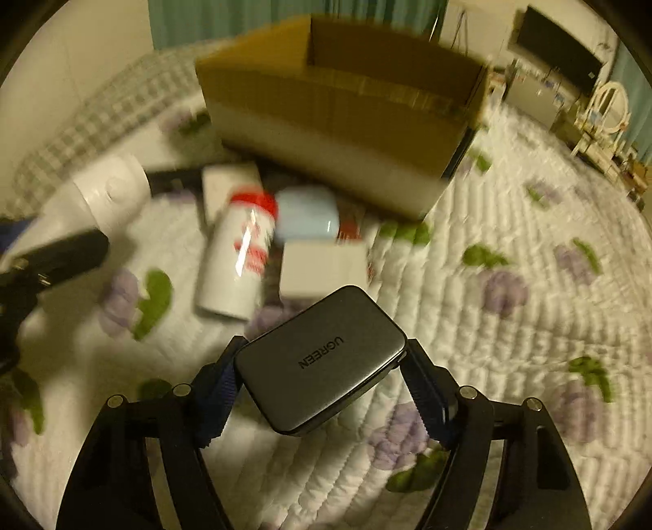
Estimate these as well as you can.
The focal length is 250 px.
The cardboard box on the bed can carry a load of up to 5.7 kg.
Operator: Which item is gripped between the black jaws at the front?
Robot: A dark grey UGREEN device
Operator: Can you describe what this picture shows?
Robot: A black gripper holds a dark grey UGREEN device above a quilted floral bedspread, with an open cardboard box, a red-capped white bottle and other small items behind it, and another gripper at the left holding a white object.
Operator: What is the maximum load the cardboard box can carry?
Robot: The cardboard box can carry up to 5.7 kg.
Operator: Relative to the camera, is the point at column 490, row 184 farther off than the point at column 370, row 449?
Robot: yes
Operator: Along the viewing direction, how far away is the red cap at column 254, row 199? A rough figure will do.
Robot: about 14 centimetres
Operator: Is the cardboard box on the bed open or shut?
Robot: Open
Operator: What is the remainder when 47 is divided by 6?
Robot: 5
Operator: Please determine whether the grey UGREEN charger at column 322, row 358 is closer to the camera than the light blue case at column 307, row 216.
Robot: yes
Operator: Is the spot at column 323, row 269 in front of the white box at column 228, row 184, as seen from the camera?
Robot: yes
